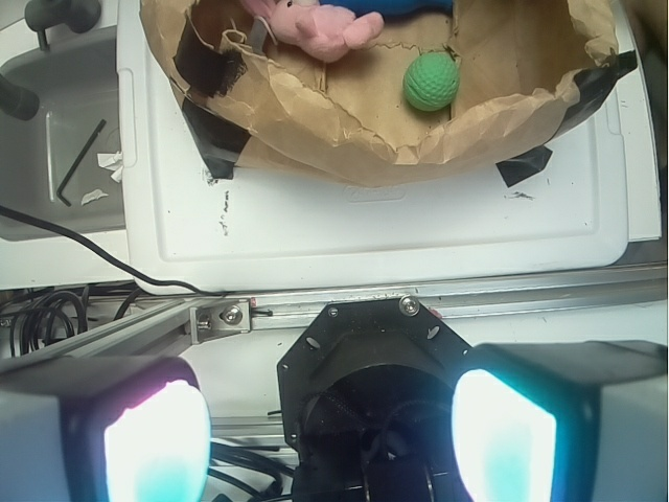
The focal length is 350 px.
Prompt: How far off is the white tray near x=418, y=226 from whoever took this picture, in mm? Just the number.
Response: 290

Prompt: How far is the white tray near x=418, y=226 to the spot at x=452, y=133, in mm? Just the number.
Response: 146

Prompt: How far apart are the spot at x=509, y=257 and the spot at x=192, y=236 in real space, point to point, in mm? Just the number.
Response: 274

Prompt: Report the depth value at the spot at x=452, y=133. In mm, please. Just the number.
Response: 149

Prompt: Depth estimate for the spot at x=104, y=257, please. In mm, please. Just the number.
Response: 344

